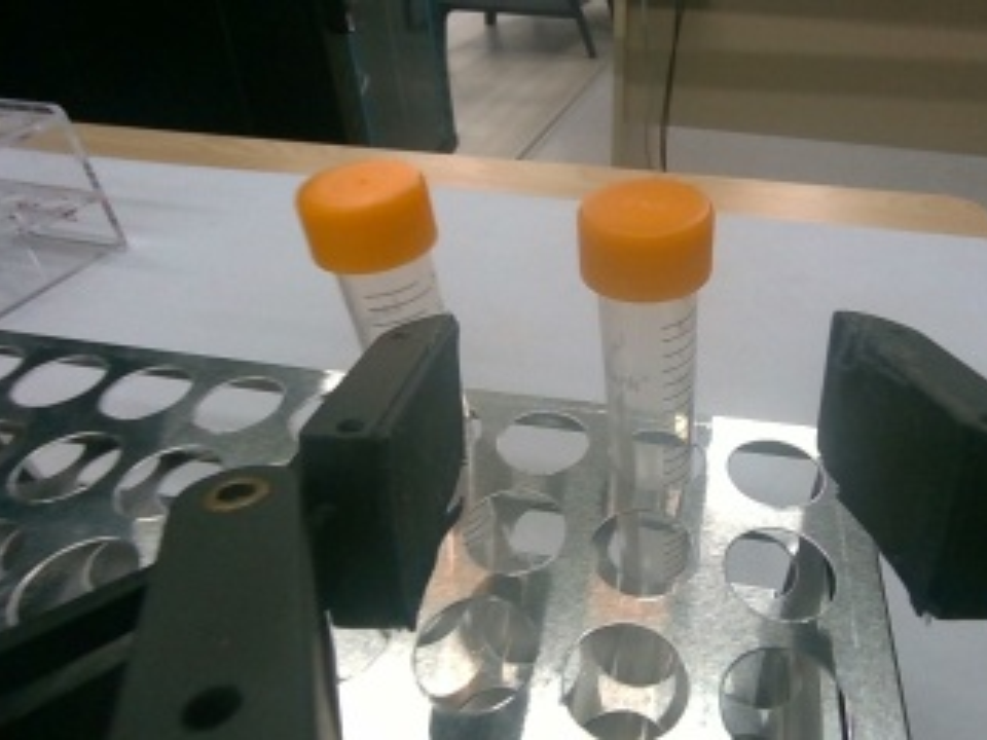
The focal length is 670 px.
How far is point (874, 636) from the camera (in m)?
0.105
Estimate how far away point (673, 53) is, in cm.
139.6
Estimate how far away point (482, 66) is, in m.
3.124
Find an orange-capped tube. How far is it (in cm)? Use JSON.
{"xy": [362, 201], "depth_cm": 10.2}
